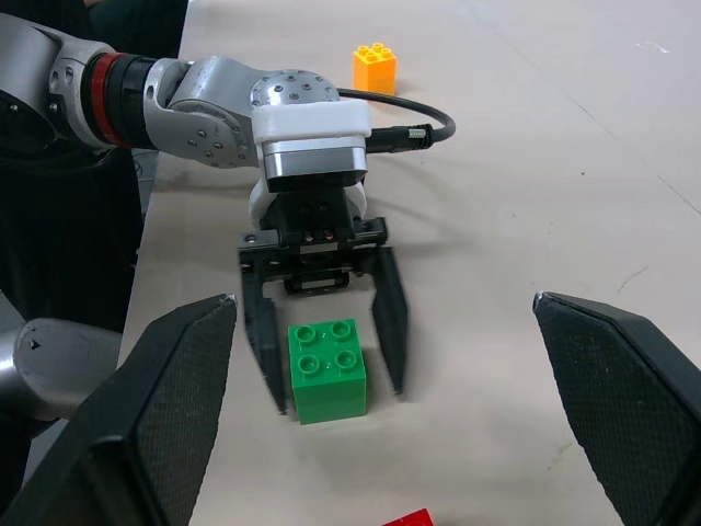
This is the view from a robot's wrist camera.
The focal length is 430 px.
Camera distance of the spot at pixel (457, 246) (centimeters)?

Roughly 27.0 centimeters from the viewpoint.

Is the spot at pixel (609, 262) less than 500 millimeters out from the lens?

Yes.

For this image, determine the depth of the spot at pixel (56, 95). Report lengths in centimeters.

The camera is 24.9 centimeters from the spot at pixel (56, 95).

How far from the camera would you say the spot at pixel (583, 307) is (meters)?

Maybe 0.084 meters.

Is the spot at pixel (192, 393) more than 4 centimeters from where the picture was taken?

Yes.

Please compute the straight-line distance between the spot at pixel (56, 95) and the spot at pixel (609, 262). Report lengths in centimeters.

It comes to 34.2 centimeters.

